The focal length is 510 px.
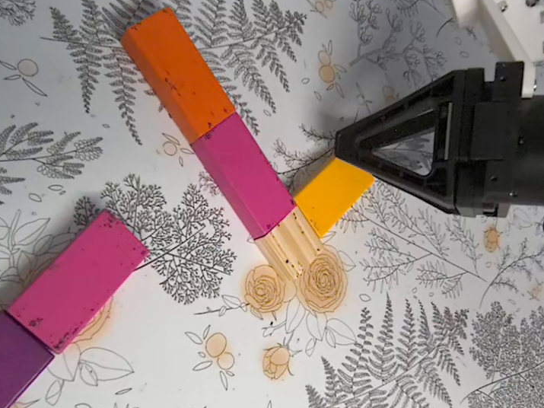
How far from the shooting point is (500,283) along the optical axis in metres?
0.41

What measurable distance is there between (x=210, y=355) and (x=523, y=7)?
24.2cm

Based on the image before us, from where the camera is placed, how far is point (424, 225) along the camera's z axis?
1.229 feet

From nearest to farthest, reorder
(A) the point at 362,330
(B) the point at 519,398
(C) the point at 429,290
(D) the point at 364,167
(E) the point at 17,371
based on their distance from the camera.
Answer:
(E) the point at 17,371 → (D) the point at 364,167 → (A) the point at 362,330 → (C) the point at 429,290 → (B) the point at 519,398

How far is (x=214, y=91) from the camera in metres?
0.29

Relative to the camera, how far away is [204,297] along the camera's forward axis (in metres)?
0.28

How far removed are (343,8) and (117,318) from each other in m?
0.25

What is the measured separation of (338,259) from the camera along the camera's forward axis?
0.33 m

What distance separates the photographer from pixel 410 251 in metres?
0.36

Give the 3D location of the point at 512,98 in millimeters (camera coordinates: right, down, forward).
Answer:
(119, -47, 256)

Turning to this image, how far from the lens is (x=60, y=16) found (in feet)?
0.89

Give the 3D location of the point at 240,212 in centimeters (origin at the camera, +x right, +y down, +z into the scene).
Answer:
(-1.7, 0.6, 29.1)

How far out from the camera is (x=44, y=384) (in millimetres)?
229

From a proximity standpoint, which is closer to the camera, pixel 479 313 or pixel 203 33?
pixel 203 33

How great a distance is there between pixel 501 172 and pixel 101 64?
0.21m

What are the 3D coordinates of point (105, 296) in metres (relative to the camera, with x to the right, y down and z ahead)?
(-0.076, 0.041, 0.237)

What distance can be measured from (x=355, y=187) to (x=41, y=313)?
0.636ft

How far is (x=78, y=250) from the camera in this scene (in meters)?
0.24

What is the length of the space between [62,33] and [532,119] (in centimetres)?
23.6

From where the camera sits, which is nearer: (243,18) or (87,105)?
(87,105)

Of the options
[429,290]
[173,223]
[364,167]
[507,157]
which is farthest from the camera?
[429,290]

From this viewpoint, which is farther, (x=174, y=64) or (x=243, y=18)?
(x=243, y=18)

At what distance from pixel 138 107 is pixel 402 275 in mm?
201
